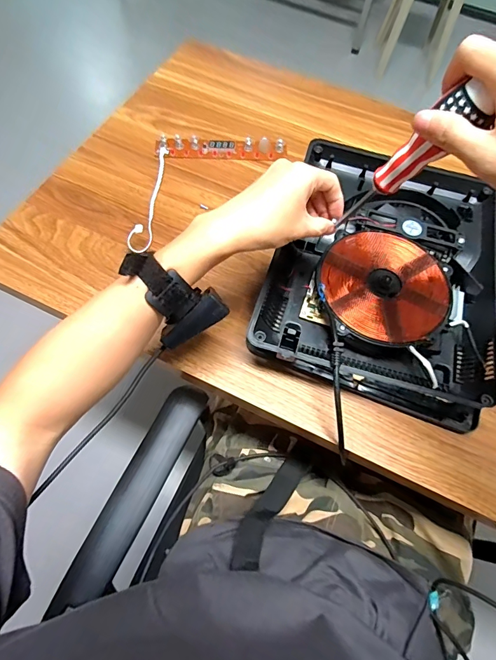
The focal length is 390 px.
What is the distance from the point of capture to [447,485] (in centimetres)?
41.8

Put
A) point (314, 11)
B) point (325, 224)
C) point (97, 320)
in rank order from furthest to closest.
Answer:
point (314, 11) > point (325, 224) > point (97, 320)

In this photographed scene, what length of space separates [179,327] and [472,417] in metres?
0.34

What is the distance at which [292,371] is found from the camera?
471 mm

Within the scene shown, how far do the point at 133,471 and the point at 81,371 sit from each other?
21.8cm

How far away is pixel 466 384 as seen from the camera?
449 millimetres

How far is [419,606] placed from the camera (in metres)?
0.45

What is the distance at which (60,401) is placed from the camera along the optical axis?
32.8 centimetres

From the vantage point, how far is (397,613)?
0.44 metres

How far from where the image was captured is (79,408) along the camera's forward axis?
35.0 centimetres

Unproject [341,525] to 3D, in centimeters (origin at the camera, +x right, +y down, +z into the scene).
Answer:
(11.9, 24.8, 50.7)

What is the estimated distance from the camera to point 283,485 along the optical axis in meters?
0.54

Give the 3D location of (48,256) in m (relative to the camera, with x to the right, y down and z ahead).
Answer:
(-0.264, -0.097, 0.523)

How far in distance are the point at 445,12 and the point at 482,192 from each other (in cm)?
201.0

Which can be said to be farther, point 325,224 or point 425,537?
point 425,537

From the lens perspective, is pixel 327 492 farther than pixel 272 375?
Yes

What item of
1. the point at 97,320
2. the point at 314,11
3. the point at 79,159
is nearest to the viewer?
the point at 97,320

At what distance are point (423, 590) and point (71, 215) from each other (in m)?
0.65

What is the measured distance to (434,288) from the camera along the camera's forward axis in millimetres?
460

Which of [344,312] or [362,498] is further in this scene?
[362,498]

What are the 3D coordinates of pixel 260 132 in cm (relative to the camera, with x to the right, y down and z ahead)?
(2.1, -33.3, 65.4)

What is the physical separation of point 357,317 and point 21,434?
1.122 ft

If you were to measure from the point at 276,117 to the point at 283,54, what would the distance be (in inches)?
75.55
